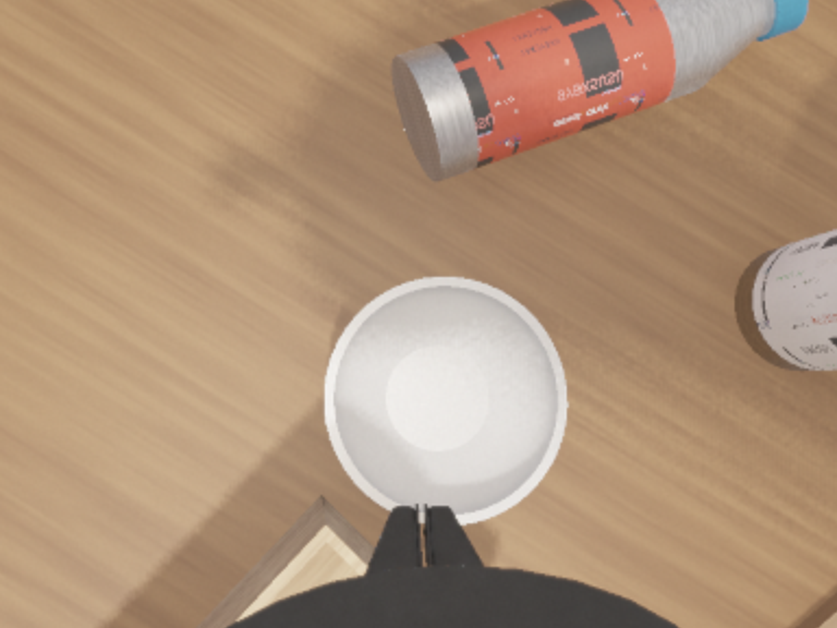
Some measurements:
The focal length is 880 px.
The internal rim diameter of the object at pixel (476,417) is 0.082 metres.
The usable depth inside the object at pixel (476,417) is 0.023 metres.
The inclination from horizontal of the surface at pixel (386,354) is 25°.
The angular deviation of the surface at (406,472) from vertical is 59°.
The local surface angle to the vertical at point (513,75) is 85°.
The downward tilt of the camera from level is 81°.
